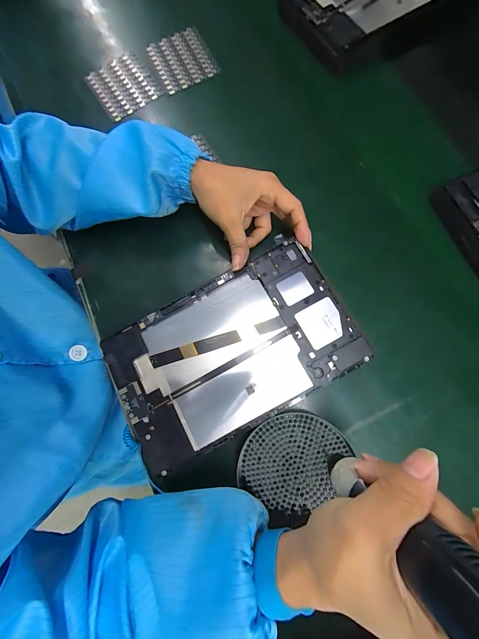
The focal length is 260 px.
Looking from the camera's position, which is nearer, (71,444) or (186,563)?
(186,563)

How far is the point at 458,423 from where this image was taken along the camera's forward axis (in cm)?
25.2

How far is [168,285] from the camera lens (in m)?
0.32

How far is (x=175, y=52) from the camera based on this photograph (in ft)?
1.23

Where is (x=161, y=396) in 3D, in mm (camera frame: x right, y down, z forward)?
(-78, 77, 256)

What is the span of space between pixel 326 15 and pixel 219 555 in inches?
23.58

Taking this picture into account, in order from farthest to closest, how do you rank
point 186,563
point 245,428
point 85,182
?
point 85,182
point 245,428
point 186,563

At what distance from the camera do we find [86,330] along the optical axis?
0.32m

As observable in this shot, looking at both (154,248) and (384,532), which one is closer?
(384,532)

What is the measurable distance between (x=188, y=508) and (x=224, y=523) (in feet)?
0.12

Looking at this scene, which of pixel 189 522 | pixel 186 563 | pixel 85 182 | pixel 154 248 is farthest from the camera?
pixel 154 248

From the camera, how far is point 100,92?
36.6cm

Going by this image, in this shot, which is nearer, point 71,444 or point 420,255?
point 71,444

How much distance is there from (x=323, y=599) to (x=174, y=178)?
0.33 meters

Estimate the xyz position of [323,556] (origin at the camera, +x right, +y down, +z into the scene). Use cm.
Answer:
(4.6, 13.0, 14.0)

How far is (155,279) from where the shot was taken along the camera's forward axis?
1.049ft

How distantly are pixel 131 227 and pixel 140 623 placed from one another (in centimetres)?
37.5

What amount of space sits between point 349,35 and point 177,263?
0.38m

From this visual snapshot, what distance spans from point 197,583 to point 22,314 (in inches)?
11.33

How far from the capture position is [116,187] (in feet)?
0.88

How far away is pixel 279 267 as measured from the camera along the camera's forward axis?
0.27 m

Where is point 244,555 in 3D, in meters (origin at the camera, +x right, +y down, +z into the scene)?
(0.004, 0.154, 0.167)

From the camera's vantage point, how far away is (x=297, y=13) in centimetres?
35.7
